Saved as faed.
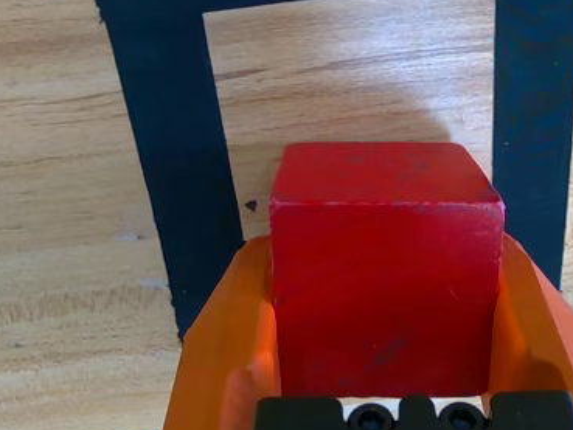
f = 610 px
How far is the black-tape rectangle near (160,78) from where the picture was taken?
Close to 13.4 cm.
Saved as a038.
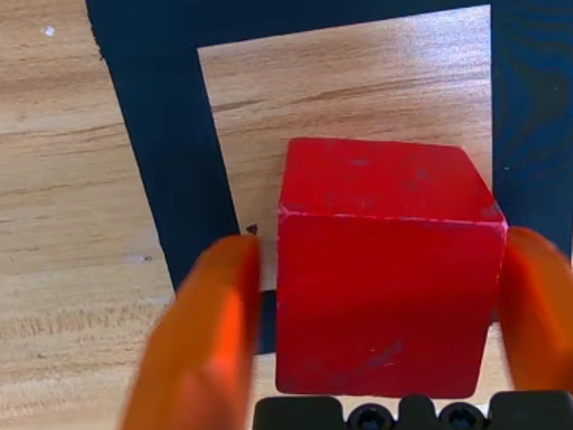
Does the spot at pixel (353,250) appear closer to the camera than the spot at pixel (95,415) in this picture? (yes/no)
yes
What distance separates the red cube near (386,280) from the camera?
That's 10.9 cm.
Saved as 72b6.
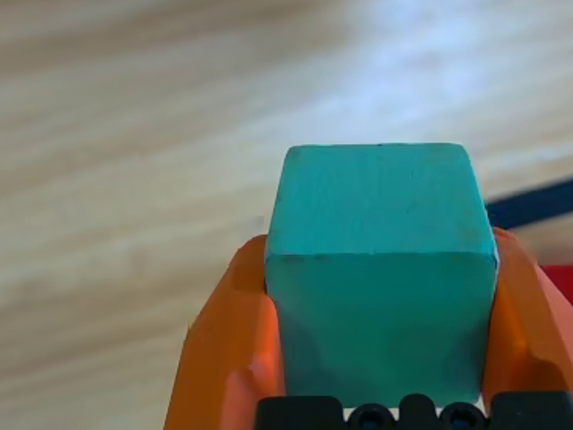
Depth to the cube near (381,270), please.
The depth is 10.9 cm.
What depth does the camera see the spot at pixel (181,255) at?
That's 27.4 cm.
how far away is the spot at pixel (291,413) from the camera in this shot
I'd say 7.9 cm.
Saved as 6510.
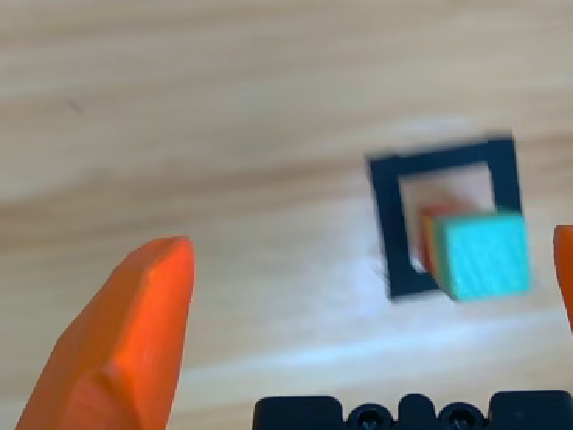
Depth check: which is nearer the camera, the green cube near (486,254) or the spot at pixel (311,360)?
The green cube near (486,254), it seems.
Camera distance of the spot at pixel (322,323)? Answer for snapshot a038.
Its depth is about 11.3 cm.
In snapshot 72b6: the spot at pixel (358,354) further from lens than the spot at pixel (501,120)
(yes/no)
no
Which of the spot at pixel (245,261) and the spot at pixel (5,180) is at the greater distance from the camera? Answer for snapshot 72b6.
It would be the spot at pixel (5,180).
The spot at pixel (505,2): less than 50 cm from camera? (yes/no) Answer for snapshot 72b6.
yes
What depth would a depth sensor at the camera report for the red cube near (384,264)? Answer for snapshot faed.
11.0 cm, roughly.
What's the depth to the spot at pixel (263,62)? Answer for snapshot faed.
It's about 13.3 cm away.
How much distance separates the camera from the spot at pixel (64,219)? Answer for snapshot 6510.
Approximately 43.3 cm.
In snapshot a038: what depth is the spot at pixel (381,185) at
Somewhere near 11.5 cm.
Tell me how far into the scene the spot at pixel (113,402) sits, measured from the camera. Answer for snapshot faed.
17.0 cm from the camera.
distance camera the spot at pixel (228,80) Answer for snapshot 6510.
It's roughly 41.7 cm from the lens.
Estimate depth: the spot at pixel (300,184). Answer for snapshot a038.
Roughly 11.4 cm.
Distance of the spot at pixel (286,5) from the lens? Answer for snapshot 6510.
It's about 41.0 cm away.
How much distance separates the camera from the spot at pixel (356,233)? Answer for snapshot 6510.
Close to 42.2 cm.
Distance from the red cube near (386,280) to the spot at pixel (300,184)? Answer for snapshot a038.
2.4 cm
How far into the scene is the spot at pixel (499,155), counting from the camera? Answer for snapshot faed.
The spot at pixel (499,155) sits about 14.3 cm away.
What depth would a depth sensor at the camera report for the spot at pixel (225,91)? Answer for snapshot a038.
It's roughly 13.6 cm from the lens.
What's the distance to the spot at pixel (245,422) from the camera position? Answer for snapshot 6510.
Roughly 43.9 cm.
